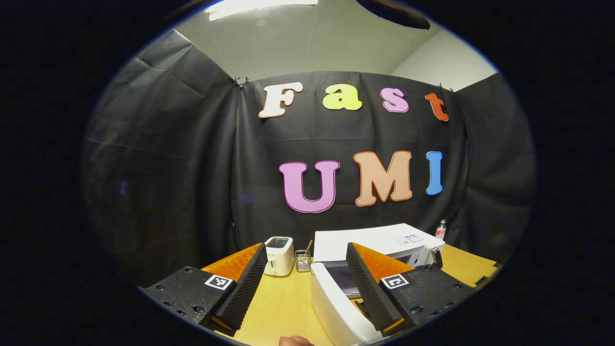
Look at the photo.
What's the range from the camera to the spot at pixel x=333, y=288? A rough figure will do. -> 22 centimetres
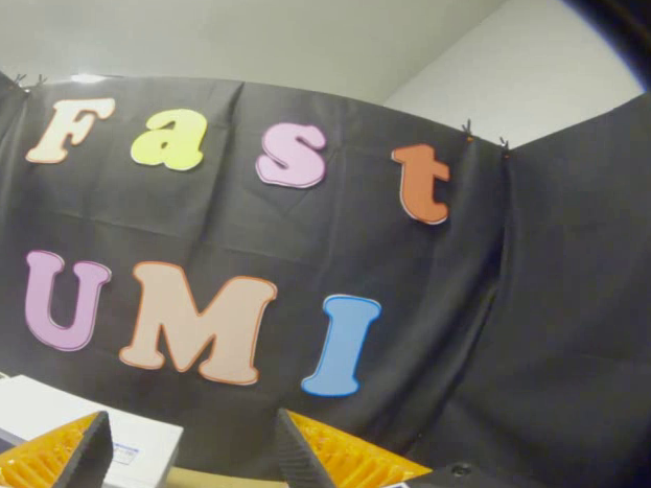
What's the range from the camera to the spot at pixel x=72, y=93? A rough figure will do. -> 81 centimetres
